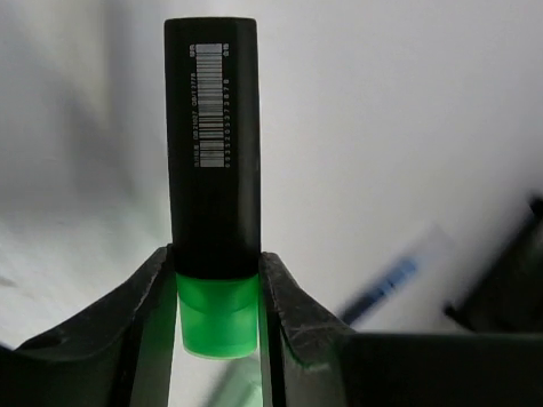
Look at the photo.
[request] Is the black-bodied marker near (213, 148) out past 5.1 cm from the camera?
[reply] yes
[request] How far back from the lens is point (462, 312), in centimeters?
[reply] 33
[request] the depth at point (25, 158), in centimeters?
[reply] 14
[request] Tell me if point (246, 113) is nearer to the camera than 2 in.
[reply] no
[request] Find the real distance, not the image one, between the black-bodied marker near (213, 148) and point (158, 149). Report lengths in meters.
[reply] 0.05
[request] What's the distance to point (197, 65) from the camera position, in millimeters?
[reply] 116
